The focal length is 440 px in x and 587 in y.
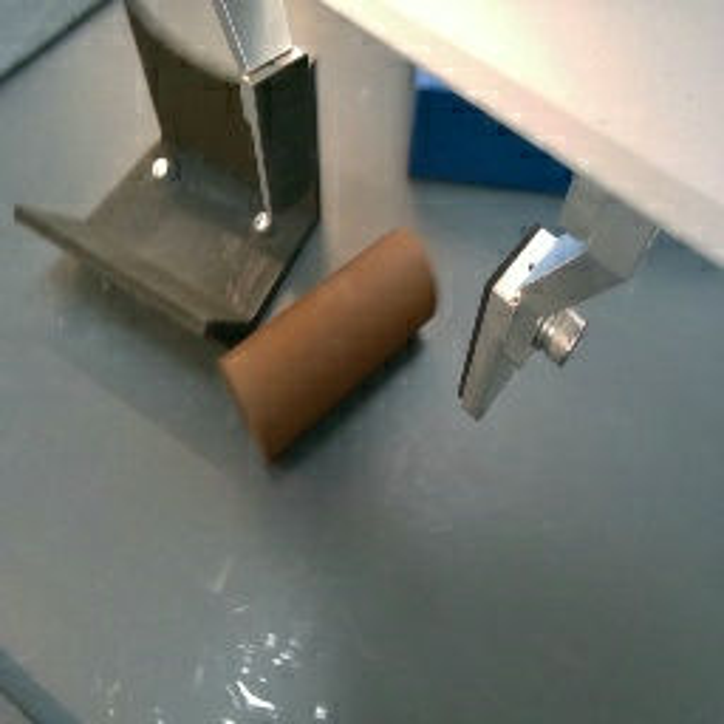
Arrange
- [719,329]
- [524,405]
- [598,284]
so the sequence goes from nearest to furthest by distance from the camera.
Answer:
[598,284] < [524,405] < [719,329]

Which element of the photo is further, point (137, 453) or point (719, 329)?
point (719, 329)

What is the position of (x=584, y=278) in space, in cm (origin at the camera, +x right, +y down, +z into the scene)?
(4.7, -1.3, 9.0)

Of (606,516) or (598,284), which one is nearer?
(598,284)

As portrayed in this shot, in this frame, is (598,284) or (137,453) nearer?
(598,284)

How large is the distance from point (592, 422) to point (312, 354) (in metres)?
0.141

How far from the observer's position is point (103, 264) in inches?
8.07

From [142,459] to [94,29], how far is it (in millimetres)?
304

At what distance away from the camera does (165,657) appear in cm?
17.1

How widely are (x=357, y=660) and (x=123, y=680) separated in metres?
0.090

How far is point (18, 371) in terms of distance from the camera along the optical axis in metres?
0.223

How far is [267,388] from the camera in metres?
0.180

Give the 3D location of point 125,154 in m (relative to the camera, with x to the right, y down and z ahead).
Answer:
(-0.153, -0.105, 0.294)

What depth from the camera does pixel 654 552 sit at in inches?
7.54

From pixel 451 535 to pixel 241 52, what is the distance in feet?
0.529

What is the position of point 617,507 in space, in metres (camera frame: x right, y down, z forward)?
(0.120, 0.050, 0.199)

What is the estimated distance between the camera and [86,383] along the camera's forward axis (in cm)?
22.1

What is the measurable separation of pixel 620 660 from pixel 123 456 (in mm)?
223

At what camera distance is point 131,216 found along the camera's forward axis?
260 mm

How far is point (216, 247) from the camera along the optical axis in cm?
25.1

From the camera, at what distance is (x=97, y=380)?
221mm

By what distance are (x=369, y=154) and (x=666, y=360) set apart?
20.0 cm

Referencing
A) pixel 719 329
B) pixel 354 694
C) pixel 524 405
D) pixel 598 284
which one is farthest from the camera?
pixel 719 329
